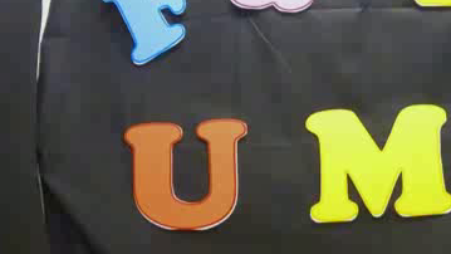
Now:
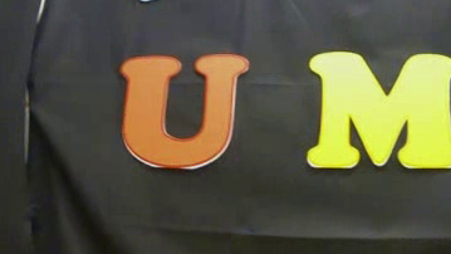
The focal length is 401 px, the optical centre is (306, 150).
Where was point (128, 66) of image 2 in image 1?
[131, 134]
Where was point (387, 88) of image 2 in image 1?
[381, 143]
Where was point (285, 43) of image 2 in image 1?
[281, 102]
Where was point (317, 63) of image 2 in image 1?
[313, 123]
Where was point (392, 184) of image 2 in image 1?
[390, 232]
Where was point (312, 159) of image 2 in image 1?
[314, 214]
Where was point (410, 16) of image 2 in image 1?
[400, 67]
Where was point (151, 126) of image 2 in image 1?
[160, 191]
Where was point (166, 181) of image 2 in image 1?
[181, 241]
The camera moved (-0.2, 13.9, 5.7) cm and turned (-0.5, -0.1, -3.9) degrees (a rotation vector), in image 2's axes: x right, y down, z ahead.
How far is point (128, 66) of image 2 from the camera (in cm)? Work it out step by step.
Match in image 1: (131, 134)
Lens distortion: too large to triangulate
Depth by eye ~ 86.6 cm
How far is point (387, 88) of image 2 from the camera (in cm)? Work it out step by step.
Match in image 1: (381, 143)
Lens distortion: too large to triangulate
Depth by eye ~ 88.4 cm
